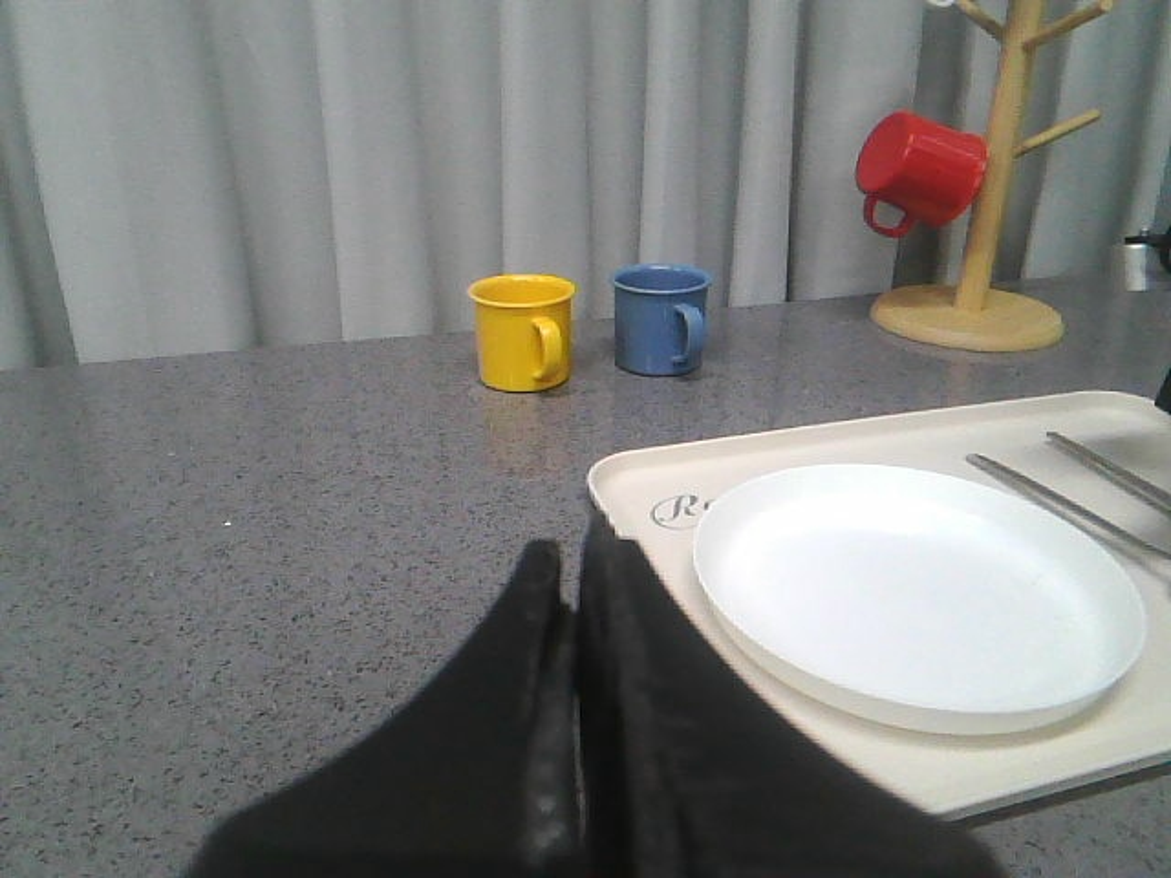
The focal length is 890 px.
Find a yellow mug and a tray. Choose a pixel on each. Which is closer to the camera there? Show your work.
Yellow mug: pixel (522, 310), depth ≈ 61.8 cm
Tray: pixel (652, 492), depth ≈ 50.2 cm
Comparison: 50.2 < 61.8
Closer to the camera: tray
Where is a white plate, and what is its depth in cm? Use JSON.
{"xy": [924, 602], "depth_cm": 40.1}
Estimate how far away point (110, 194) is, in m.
0.662
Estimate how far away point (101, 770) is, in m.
0.320
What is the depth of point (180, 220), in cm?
68.2
